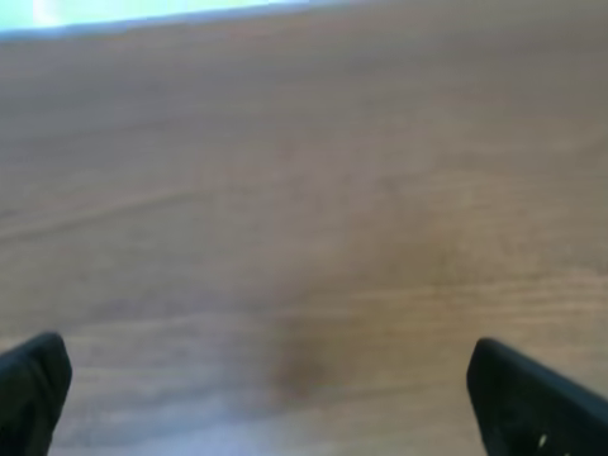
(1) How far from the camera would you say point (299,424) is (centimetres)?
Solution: Estimated at 29.8 centimetres.
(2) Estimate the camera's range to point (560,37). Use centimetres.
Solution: Close to 52.0 centimetres.
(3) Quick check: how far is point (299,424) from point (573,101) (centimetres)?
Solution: Roughly 43.7 centimetres in a straight line.
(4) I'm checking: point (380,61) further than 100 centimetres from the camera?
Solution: no
